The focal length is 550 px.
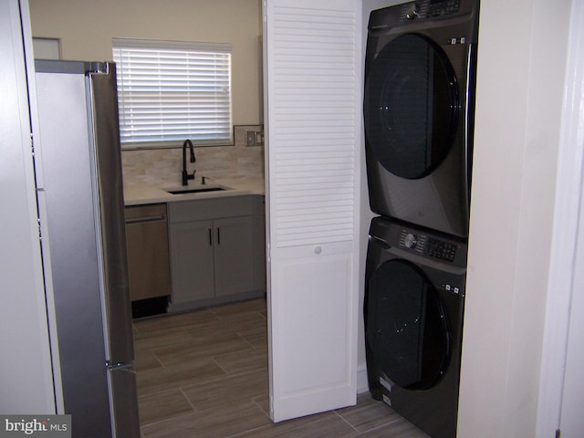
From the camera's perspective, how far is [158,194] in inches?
159

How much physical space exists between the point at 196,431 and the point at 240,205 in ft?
6.40

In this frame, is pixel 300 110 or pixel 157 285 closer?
pixel 300 110

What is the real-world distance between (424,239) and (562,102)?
0.82 metres

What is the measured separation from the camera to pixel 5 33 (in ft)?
4.61

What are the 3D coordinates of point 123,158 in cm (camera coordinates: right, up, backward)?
(-131, 47, -428)

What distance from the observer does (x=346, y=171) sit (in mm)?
2650

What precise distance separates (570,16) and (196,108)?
3311 mm

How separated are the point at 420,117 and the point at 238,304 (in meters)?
2.54

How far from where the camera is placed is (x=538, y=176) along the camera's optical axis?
1.80 m

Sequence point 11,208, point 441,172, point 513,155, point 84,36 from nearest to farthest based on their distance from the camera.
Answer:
point 11,208 < point 513,155 < point 441,172 < point 84,36

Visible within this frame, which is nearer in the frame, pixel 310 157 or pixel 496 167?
pixel 496 167

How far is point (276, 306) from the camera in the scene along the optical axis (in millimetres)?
2615

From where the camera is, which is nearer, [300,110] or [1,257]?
[1,257]

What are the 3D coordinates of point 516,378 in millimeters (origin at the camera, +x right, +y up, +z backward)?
(786, -557, -1924)

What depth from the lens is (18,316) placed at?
153 cm

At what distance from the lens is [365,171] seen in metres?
2.76

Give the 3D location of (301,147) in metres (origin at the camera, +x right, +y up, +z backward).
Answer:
(0.04, 0.33, -2.53)

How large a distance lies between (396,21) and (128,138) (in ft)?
8.61

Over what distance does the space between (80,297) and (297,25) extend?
57.4 inches

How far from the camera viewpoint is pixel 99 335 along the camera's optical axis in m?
1.93

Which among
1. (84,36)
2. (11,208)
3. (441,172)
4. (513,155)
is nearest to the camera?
(11,208)

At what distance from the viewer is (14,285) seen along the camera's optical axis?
1.51 metres
